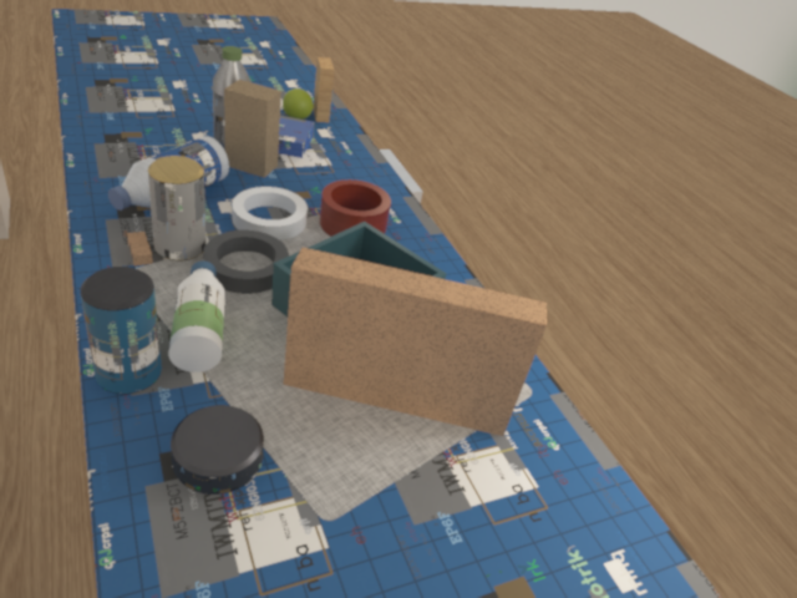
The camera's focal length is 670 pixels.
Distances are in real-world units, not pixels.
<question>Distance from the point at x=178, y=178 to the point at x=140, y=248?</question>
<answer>About 5 inches</answer>
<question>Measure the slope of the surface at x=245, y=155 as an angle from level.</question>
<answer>About 90 degrees</answer>
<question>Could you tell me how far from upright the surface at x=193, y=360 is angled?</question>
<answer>About 0 degrees</answer>
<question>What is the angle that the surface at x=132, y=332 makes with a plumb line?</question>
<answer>About 0 degrees</answer>
